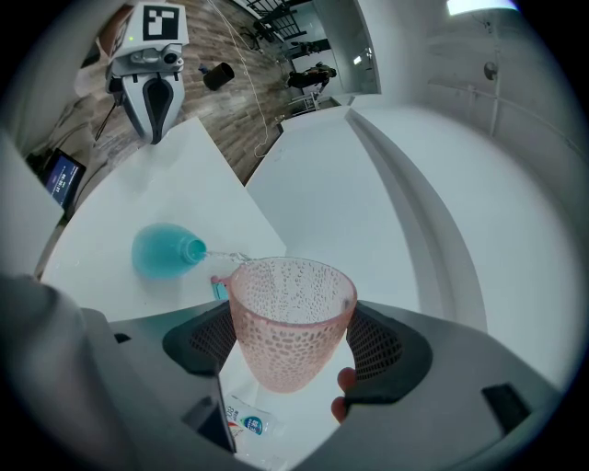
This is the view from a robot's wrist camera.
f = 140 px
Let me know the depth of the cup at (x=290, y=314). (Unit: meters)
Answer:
Roughly 0.100 meters.
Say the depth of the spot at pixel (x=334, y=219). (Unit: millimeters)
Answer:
Depth: 774 millimeters.
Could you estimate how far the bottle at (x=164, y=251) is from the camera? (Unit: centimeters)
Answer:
Approximately 11.6 centimeters.
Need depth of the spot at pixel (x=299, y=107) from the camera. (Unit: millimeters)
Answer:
Its depth is about 3317 millimeters.
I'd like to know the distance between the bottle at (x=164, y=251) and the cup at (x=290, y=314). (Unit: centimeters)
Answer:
Roughly 14.1 centimeters in a straight line.
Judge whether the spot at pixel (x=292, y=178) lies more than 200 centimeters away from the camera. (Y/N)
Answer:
N
